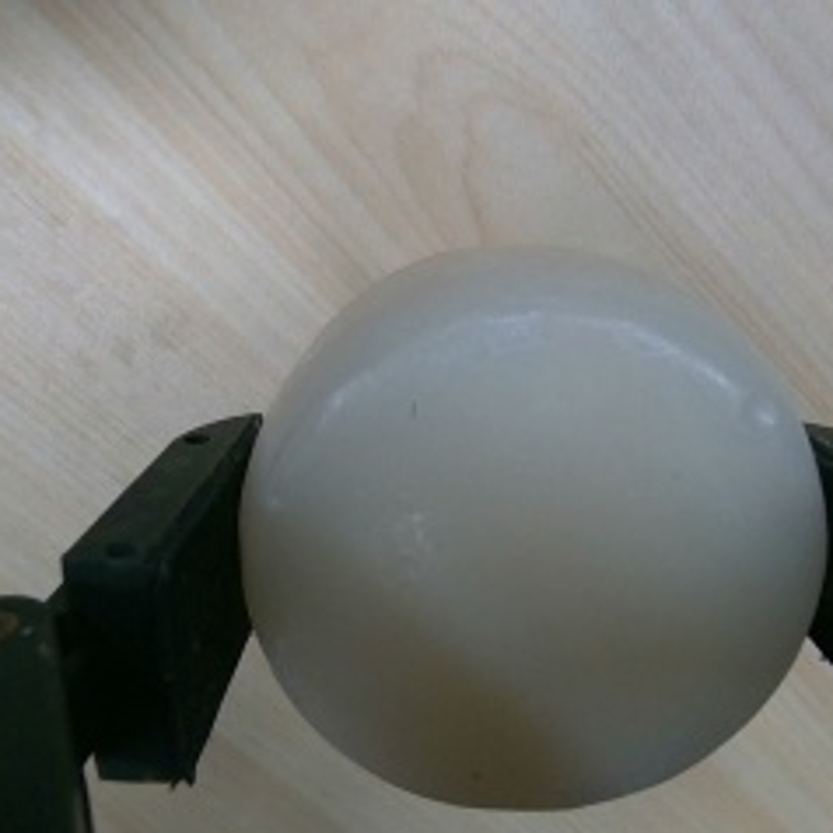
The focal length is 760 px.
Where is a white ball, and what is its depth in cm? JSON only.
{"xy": [537, 533], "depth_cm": 7.6}
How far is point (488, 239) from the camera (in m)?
0.161
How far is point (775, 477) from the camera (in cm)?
7.7
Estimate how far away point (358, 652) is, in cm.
8.2
